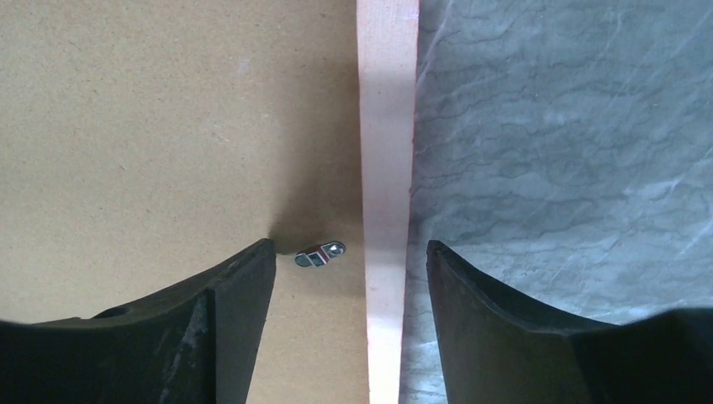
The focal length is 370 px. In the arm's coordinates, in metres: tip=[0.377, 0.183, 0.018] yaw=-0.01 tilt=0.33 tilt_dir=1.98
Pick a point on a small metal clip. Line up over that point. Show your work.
Small metal clip: at (313, 257)
Spot straight below the gripper: (351, 236)
Gap right in the picture ≈ -0.017 m
Gap up in the picture ≈ -0.011 m
Picture right, in the arm's axes = (cos(yaw), sin(yaw)) = (cos(-0.01), sin(-0.01)) = (1.000, -0.010)
Picture up, in the arm's axes = (-sin(yaw), cos(yaw)) = (0.010, 1.000)
Move = gap right * picture right + gap up * picture up = -0.017 * (1.000, -0.010) + (-0.011) * (0.010, 1.000) = (-0.017, -0.011) m
New position = tip + move = (0.377, 0.183) + (-0.017, -0.011) = (0.360, 0.172) m
Distance to move = sqrt((-0.017)^2 + (-0.011)^2) = 0.02025 m
Lined up before moving (within 0.02 m)? 0.02025 >= 0.02, so no
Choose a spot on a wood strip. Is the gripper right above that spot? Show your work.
Wood strip: at (387, 18)
Spot straight below the gripper: (351, 236)
Gap right in the picture ≈ 0.013 m
Gap up in the picture ≈ 0.084 m
Picture right, in the arm's axes = (cos(yaw), sin(yaw)) = (cos(-0.01), sin(-0.01)) = (1.000, -0.010)
Picture up, in the arm's axes = (-sin(yaw), cos(yaw)) = (0.010, 1.000)
Move = gap right * picture right + gap up * picture up = 0.013 * (1.000, -0.010) + 0.084 * (0.010, 1.000) = (0.014, 0.084) m
New position = tip + move = (0.377, 0.183) + (0.014, 0.084) = (0.391, 0.267) m
Distance to move = sqrt(0.014^2 + 0.084^2) = 0.085 m
Lined up (within 0.02 m)? 0.085 >= 0.02, so no
